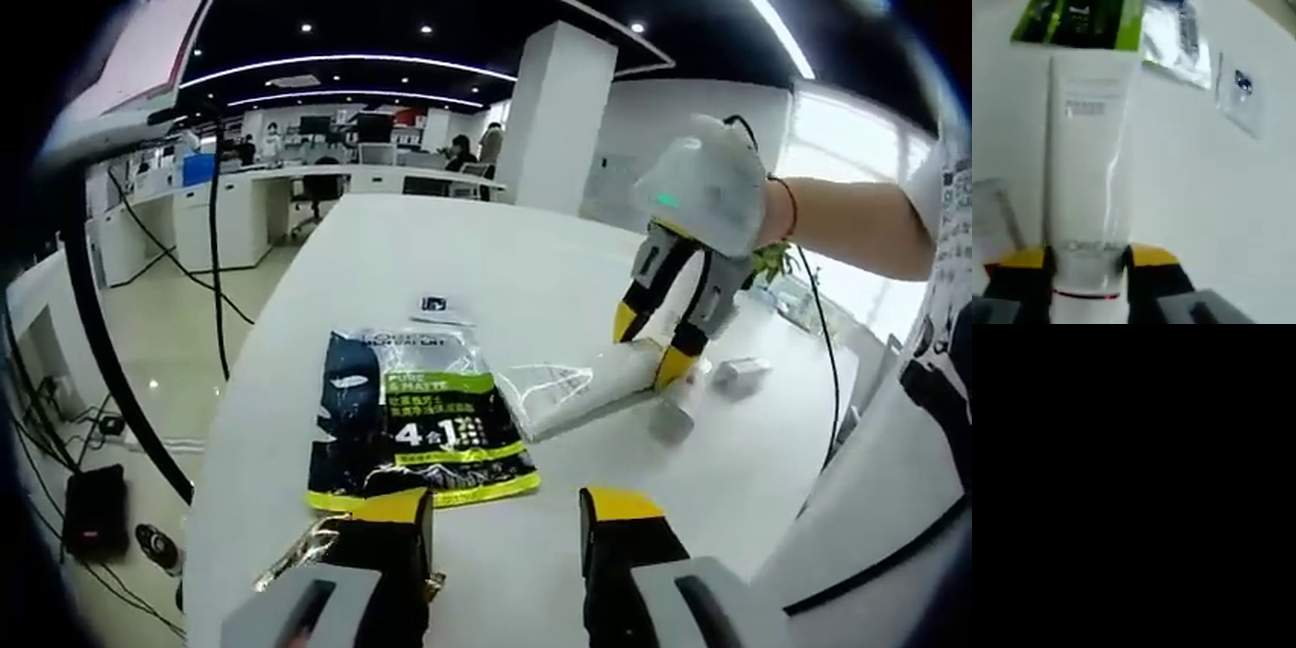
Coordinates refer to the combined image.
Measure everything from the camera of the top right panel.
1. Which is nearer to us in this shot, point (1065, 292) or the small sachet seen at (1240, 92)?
Closer: point (1065, 292)
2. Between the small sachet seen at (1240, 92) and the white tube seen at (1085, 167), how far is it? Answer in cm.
My estimate is 15.8 cm.
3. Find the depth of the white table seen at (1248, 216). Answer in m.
0.169 m.
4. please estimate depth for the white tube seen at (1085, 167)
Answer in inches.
The depth is 4.3 in.
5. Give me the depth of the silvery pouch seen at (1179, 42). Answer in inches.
5.9 in, roughly.
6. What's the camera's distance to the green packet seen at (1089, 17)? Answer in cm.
It's 12.9 cm away.
